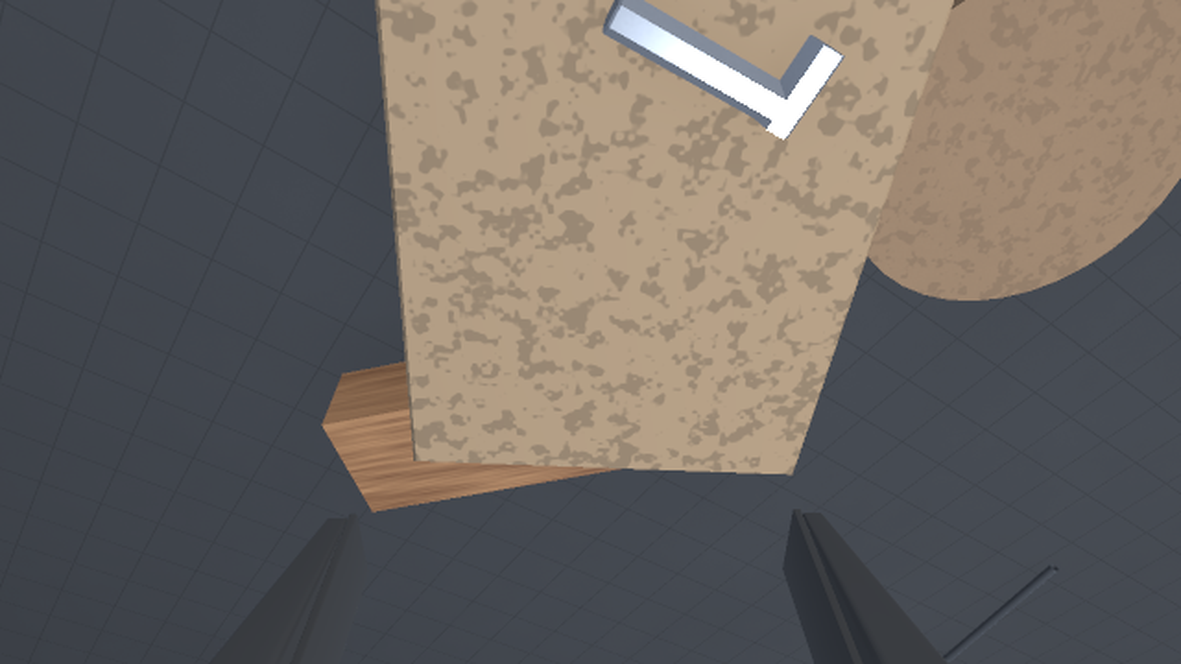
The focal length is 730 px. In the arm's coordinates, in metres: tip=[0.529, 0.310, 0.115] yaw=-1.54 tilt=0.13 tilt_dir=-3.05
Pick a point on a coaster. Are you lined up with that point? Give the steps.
Coaster: at (1034, 144)
Going straight down, the gripper lands at: (573, 339)
Gap right in the picture: about 0.123 m
Gap up in the picture: about 0.017 m
Picture right, in the arm's axes = (cos(yaw), sin(yaw)) = (cos(-1.54), sin(-1.54)) = (0.031, -1.000)
Picture up, in the arm's axes = (-sin(yaw), cos(yaw)) = (1.000, 0.031)
Move = gap right * picture right + gap up * picture up = 0.123 * (0.031, -1.000) + 0.017 * (1.000, 0.031) = (0.021, -0.122) m
New position = tip + move = (0.529, 0.310) + (0.021, -0.122) = (0.550, 0.188) m
Length of the move = sqrt(0.021^2 + (-0.122)^2) = 0.124 m
Lined up (within 0.02 m)? 0.124 >= 0.02, so no
